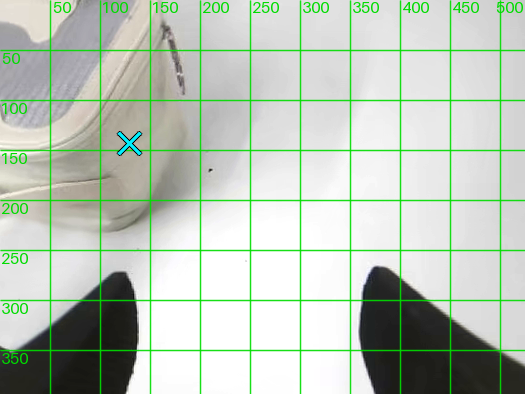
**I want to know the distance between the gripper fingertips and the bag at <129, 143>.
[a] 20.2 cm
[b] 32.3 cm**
a

